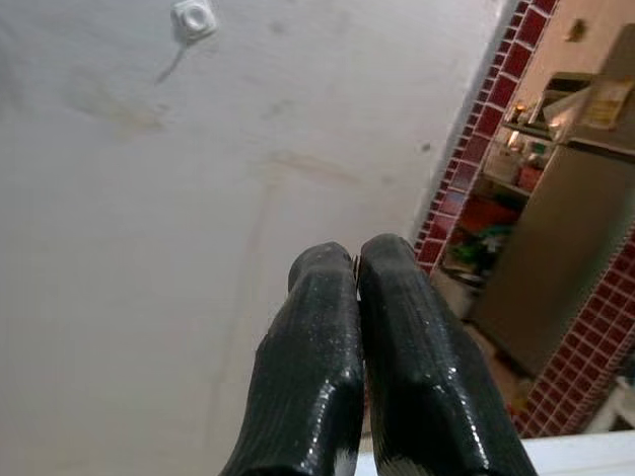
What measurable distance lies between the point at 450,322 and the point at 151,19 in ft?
1.962

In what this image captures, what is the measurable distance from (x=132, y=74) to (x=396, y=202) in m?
0.494

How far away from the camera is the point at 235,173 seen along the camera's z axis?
655 millimetres

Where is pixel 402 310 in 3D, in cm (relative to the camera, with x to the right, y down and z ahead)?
(1.4, 1.2, 6.7)

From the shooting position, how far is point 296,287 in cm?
7.7

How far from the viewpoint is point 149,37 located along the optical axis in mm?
534

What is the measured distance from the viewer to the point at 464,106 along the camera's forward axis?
2.446 feet

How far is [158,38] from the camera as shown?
53.9 centimetres

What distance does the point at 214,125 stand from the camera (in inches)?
24.03

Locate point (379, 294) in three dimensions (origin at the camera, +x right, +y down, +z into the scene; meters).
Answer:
(0.011, 0.010, 0.074)

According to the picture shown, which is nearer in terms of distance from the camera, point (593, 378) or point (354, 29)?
point (354, 29)

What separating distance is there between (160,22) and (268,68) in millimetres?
155

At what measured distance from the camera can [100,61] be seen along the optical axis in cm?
52.6

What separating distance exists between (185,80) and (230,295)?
1.208 ft

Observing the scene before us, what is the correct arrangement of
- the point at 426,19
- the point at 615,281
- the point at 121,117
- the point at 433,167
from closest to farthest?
the point at 121,117
the point at 426,19
the point at 433,167
the point at 615,281

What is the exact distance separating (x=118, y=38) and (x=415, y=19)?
45.0 cm

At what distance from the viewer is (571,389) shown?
1365 mm

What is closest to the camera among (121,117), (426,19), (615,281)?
(121,117)

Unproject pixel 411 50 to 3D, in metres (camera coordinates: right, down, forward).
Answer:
(0.156, -0.314, 0.678)

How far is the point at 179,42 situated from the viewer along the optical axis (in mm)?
548

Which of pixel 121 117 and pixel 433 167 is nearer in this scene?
pixel 121 117

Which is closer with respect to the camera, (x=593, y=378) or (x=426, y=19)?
(x=426, y=19)

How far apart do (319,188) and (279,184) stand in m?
0.073
